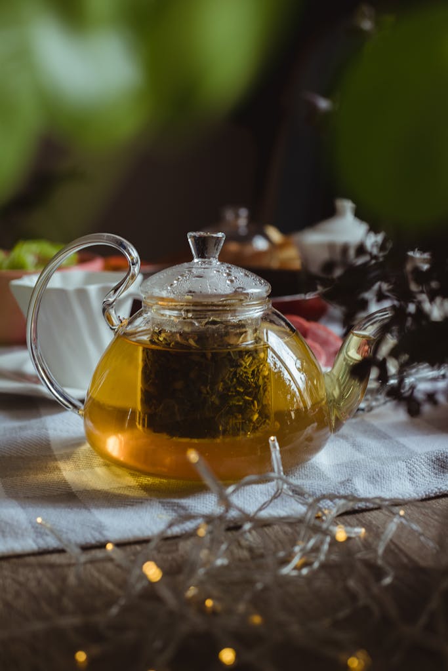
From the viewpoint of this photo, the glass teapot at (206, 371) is 58 cm away.
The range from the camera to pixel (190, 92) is 27 cm.
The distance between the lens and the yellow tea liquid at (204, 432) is 58 cm.
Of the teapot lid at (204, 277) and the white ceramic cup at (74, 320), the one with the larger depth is the white ceramic cup.
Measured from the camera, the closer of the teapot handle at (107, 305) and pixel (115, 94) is pixel (115, 94).
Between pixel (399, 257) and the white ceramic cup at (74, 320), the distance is 32 cm.
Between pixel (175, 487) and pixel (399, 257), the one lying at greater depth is pixel (175, 487).
